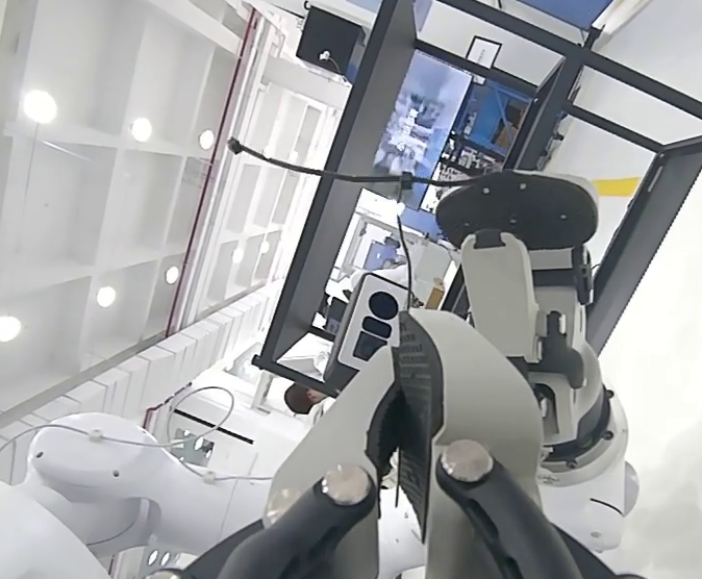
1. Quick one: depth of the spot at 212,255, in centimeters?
538.7 cm
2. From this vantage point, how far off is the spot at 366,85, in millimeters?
921 mm
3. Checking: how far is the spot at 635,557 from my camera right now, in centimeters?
36.1 cm
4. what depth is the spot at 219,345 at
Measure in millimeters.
5730 mm
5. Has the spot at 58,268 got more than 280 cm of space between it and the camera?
Yes
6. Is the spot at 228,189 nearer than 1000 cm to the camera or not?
Yes
